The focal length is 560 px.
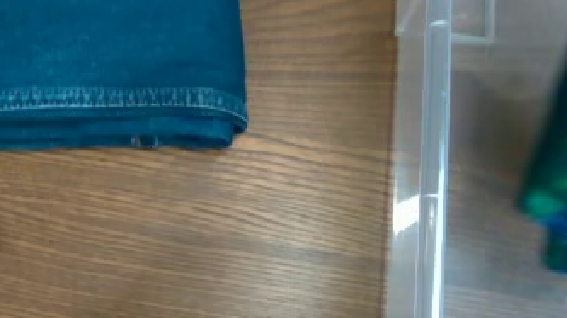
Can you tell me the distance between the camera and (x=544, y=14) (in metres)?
0.41

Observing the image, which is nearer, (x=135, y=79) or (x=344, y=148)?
(x=135, y=79)

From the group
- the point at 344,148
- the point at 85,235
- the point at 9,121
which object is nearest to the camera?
the point at 9,121

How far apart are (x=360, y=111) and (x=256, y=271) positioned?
5.11 inches

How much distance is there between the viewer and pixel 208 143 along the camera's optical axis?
0.35 metres

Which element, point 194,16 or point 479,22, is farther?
point 479,22

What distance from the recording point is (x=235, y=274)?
35.0 cm

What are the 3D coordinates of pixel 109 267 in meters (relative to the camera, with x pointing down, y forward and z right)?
(0.069, 0.344, -0.110)

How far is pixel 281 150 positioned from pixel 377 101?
0.248 feet

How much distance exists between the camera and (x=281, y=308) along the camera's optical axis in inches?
13.66

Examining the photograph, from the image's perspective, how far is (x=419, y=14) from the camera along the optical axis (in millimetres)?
308

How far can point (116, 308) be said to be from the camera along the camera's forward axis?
0.34 meters

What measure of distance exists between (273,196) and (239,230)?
32 mm

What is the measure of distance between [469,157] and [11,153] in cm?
30.5

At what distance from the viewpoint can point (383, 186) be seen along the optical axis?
14.67 inches

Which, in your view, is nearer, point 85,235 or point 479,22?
point 85,235

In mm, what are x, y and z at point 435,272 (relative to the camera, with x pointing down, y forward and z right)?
(47, 228, 62)

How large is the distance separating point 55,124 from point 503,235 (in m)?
0.29

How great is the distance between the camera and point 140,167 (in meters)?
0.36

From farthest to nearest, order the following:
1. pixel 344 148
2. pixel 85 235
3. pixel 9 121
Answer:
pixel 344 148 > pixel 85 235 > pixel 9 121

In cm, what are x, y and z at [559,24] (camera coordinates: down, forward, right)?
(-9.7, 40.9, 20.0)

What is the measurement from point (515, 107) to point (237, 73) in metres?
0.20

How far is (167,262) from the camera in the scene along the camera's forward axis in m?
0.35
